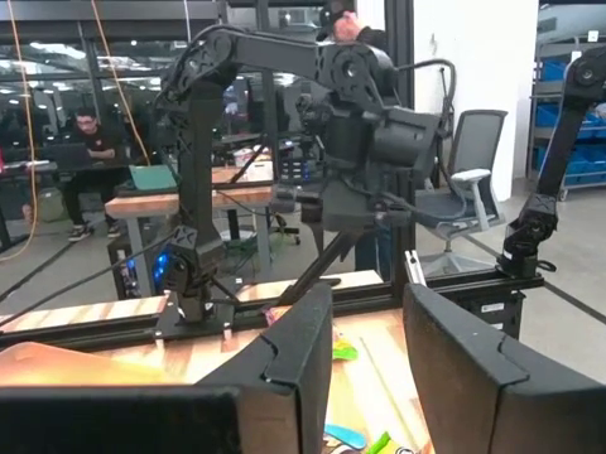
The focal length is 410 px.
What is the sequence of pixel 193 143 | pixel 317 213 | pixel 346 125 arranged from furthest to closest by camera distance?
1. pixel 193 143
2. pixel 317 213
3. pixel 346 125

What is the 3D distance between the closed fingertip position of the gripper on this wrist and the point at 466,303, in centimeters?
71.3

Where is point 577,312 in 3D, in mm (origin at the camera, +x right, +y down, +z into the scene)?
(1601, 497, 2242)

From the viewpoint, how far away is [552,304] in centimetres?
236.6

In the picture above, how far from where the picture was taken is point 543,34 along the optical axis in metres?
4.37

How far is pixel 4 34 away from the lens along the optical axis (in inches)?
150.94

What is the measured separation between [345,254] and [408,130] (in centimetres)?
27.7

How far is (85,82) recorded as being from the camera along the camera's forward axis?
3893 millimetres

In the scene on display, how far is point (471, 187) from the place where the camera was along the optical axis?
244.9 cm

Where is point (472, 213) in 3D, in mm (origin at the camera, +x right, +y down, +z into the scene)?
(1090, -85, 2541)

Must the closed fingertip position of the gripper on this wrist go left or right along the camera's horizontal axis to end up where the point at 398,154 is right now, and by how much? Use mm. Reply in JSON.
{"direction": "right", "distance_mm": 90}

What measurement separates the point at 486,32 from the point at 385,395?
3.97 m

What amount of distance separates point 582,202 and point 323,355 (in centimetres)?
538.4

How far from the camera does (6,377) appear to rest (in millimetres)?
565

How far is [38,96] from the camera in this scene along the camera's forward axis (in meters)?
3.89

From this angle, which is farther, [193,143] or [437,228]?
[437,228]

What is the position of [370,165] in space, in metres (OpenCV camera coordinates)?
(0.081, -0.073, 0.485)

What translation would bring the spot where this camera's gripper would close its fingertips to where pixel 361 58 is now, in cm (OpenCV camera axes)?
(4.6, -20.4, 33.5)

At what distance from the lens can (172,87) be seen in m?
0.57

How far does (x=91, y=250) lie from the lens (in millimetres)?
3764

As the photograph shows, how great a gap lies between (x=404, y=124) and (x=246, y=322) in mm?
423

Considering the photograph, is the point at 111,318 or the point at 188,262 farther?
the point at 111,318

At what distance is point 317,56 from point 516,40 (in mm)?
3972

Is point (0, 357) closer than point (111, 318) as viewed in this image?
Yes

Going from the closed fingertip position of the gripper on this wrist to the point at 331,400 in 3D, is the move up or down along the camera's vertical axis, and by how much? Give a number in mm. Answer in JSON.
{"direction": "down", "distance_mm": 199}

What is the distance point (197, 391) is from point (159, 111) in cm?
62.1

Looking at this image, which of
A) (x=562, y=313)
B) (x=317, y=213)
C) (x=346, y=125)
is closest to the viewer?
(x=346, y=125)
